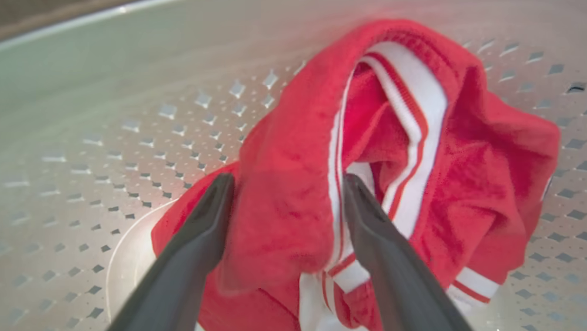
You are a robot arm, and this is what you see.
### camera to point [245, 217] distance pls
0.089 m.

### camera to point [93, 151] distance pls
0.094 m.

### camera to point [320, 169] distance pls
0.089 m.

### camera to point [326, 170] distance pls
0.089 m.

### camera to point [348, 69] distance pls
0.090 m.

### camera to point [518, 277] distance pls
0.183 m.

